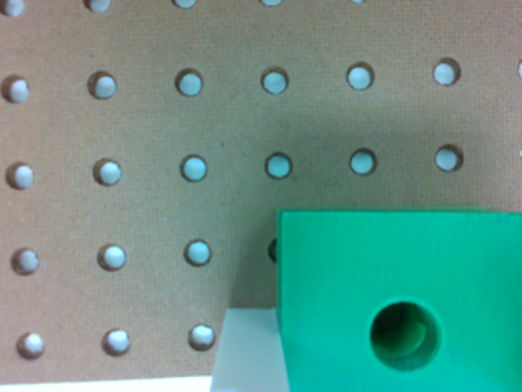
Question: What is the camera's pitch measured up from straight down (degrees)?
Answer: about 2°

